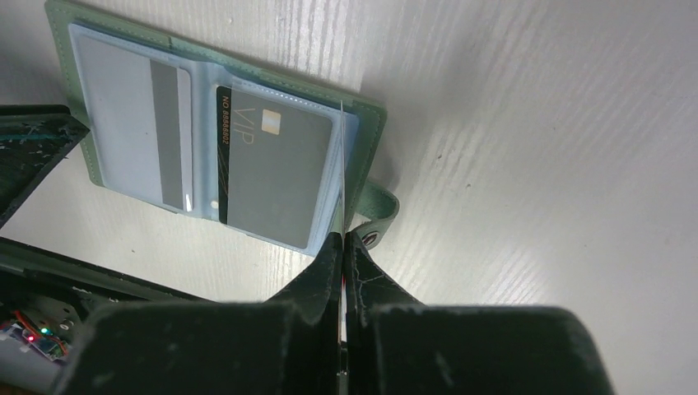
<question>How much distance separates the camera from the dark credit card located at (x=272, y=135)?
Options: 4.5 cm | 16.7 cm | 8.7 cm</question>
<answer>16.7 cm</answer>
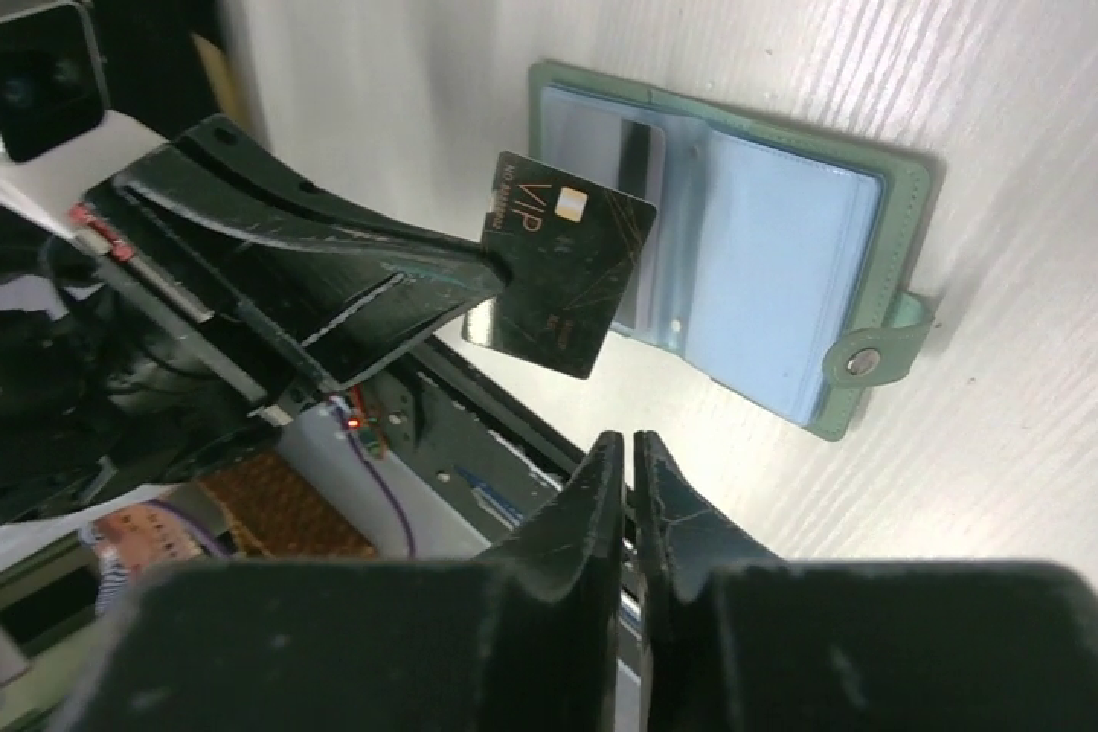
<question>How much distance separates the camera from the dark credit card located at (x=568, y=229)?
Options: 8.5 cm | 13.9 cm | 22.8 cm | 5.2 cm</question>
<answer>22.8 cm</answer>
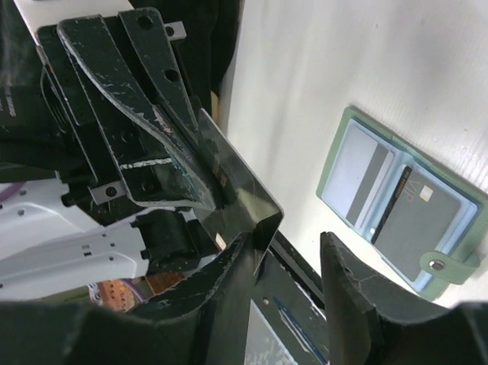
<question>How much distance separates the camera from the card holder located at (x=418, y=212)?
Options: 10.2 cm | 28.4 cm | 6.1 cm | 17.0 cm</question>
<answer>28.4 cm</answer>
